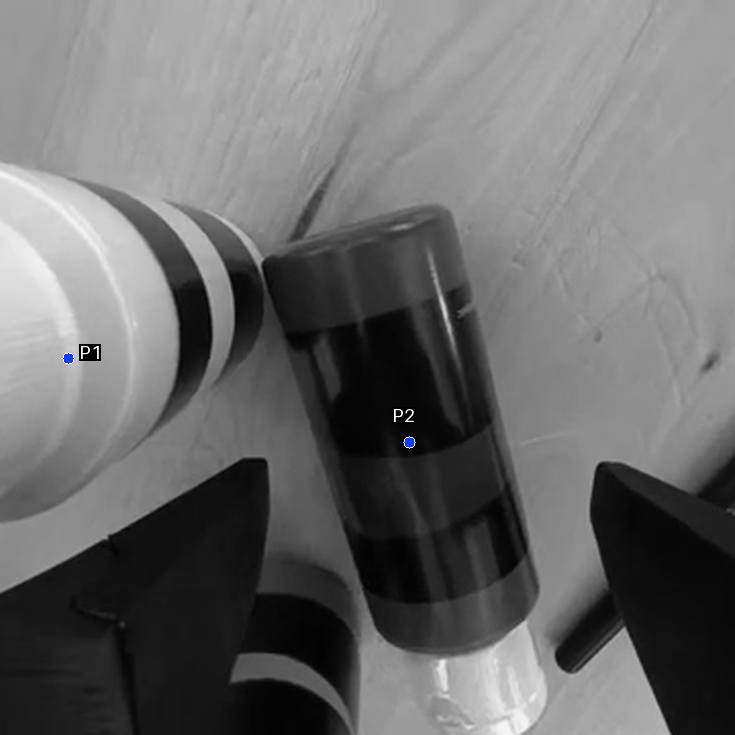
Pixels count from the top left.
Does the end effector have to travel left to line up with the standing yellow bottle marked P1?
Yep.
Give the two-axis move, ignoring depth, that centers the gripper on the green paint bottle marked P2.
Go 3mm to the left and 8mm up.
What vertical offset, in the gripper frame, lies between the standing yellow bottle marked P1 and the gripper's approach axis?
37mm up in the wrist view.
